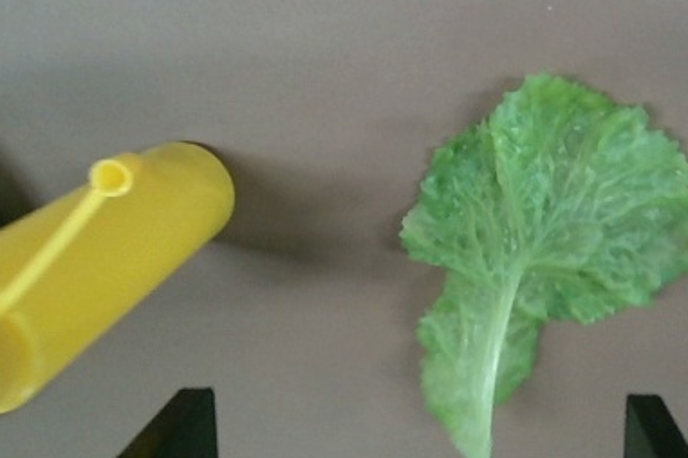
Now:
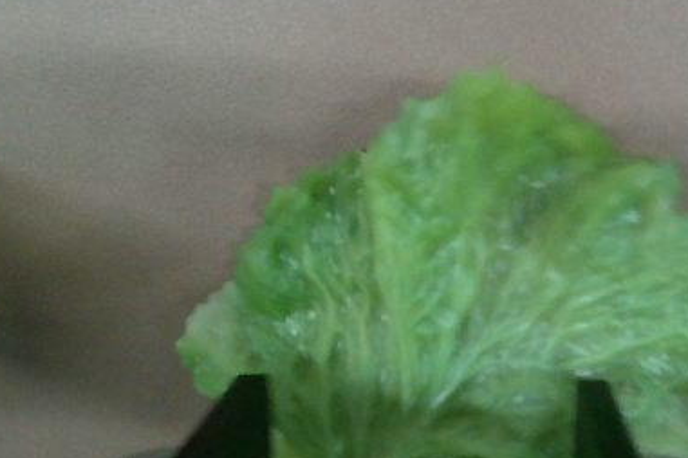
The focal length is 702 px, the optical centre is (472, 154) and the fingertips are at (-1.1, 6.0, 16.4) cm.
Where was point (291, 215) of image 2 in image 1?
[445, 163]
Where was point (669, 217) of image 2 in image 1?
[644, 133]
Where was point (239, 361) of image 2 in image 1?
[429, 243]
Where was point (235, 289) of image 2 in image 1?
[421, 206]
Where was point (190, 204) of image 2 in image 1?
[385, 163]
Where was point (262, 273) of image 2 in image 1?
[434, 196]
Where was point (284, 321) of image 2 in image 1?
[448, 219]
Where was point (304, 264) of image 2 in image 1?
[455, 188]
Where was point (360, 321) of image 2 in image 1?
[489, 212]
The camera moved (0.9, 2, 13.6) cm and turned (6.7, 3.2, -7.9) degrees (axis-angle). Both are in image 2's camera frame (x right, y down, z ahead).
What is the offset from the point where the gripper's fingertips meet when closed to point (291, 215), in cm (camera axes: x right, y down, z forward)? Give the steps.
In image 1: (445, 163)
Lens distortion: small
Corrected for the turn = (445, 163) rotated by (-6.7, -3.2, 7.9) degrees = (399, 239)
Shift in x = 399 - 291 = 108 px
Pixels from centre = 399 - 472 = -73 px
Depth = (focal length * move right - pixels from centre * move ahead) / shift = (702 * 0.9 - (-73) * 13.6) / 108 = (631.8 - (-992.8)) / 108 = 1624.6 / 108 = 15.0 cm
Right of the camera = (x - centre x) * depth / focal length = (291 - 472) * 15.0 / 702 = -3.9 cm
Down from the camera = (y - centre y) * depth / focal length = (215 - 154) * 15.0 / 702 = 1.3 cm
From the fingertips = (right, down, depth) - fingertips = (-3.9, 1.3, 15.0) - (-1.1, 6.0, 16.4) = (-2.8, -4.7, -1.4) cm
Would the fingertips close on that exact spot? no
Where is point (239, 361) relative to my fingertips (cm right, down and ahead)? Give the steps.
In image 1: (429, 243)
Lens distortion: small
Corrected for the turn = (429, 243) rotated by (-6.7, -3.2, 7.9) degrees = (370, 319)
Shift in x = 370 - 239 = 131 px
Pixels from centre = 370 - 472 = -102 px
Depth = (focal length * move right - pixels from centre * move ahead) / shift = (702 * 0.9 - (-102) * 13.6) / 131 = (631.8 - (-1387.2)) / 131 = 2019 / 131 = 15.4 cm
Right of the camera = (x - centre x) * depth / focal length = (239 - 472) * 15.4 / 702 = -5.1 cm
Down from the camera = (y - centre y) * depth / focal length = (361 - 154) * 15.4 / 702 = 4.5 cm
From the fingertips = (right, down, depth) - fingertips = (-5.1, 4.5, 15.4) - (-1.1, 6.0, 16.4) = (-4.0, -1.5, -1.0) cm
Would the fingertips close on that exact spot? maybe
